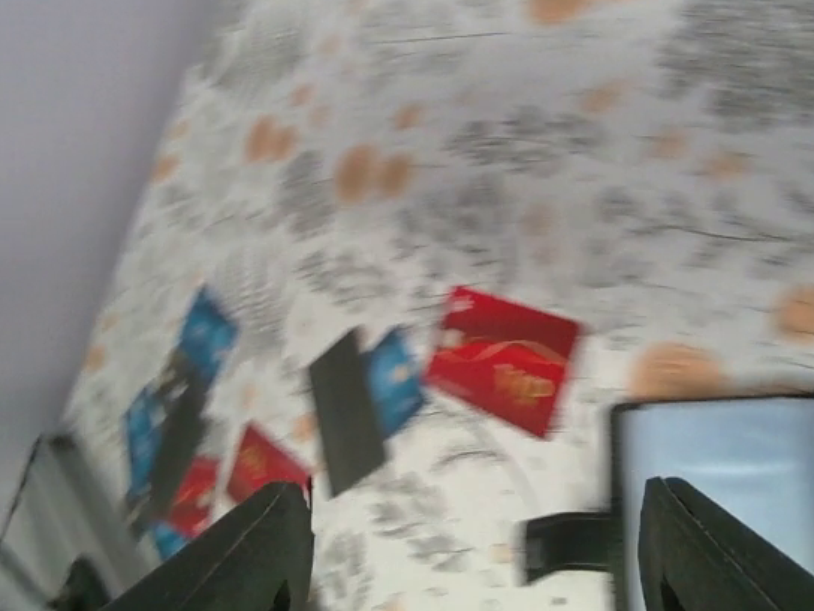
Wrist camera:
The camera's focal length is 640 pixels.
Pick the red card at <505, 343> as your reference: is the black VIP card at <353, 451> to the left or to the right in the frame?

left

Can you tell me which way the gripper should slide sideways to line up with the blue VIP card at <394, 376>?

left

To head to the black VIP card at <353, 451>, should the red card at <505, 343> move down or up in the image?

down

